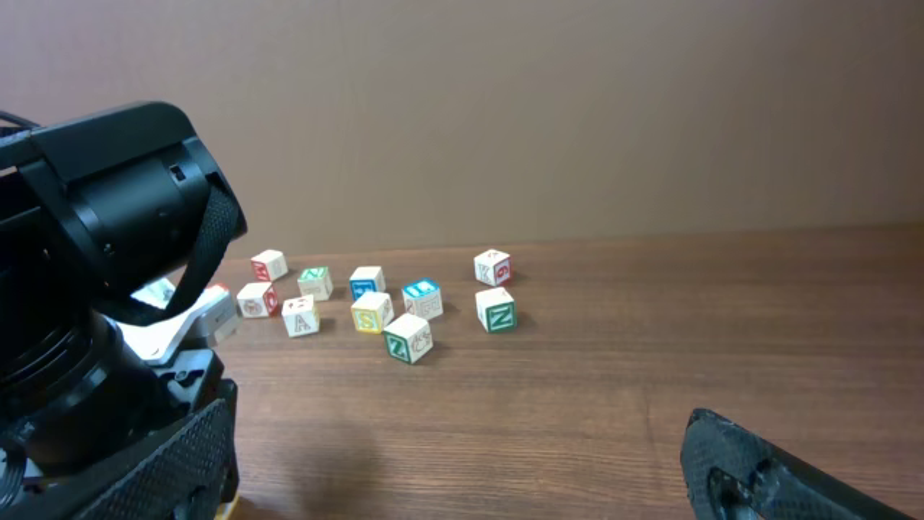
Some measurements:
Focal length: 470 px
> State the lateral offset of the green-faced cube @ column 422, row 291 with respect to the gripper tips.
1.5 inches to the left
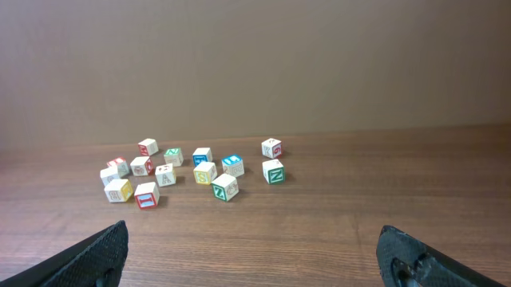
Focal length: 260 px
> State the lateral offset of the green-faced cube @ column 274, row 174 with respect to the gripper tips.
1.3 inches to the right
